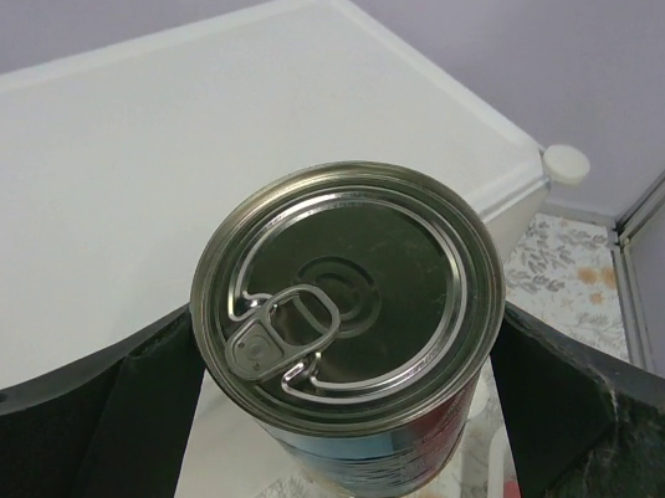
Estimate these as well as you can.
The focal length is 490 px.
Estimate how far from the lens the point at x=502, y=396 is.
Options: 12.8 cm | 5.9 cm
12.8 cm
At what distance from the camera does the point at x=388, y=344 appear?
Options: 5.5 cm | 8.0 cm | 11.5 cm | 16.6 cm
11.5 cm
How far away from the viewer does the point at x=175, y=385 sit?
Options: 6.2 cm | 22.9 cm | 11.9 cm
11.9 cm
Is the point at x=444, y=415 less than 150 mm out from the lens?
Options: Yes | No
Yes
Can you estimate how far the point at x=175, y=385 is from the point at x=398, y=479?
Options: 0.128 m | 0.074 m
0.074 m
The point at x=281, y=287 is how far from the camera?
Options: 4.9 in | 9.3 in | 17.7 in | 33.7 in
4.9 in
